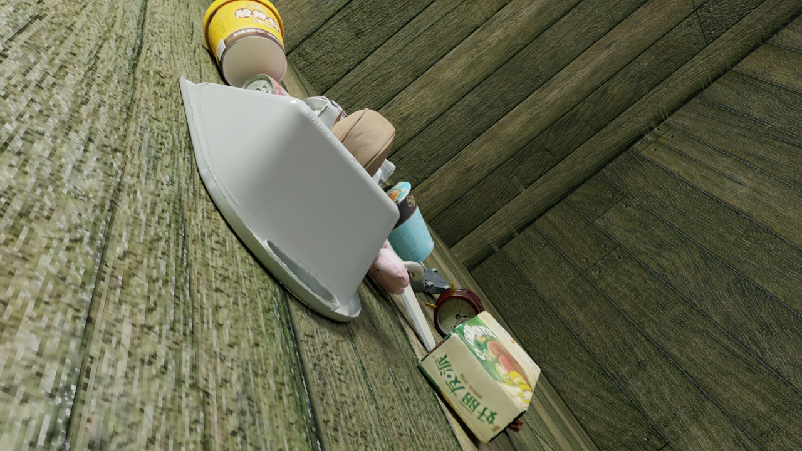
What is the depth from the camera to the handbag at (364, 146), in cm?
88.6
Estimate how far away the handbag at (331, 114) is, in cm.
114.9
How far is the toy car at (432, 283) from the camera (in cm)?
112.8
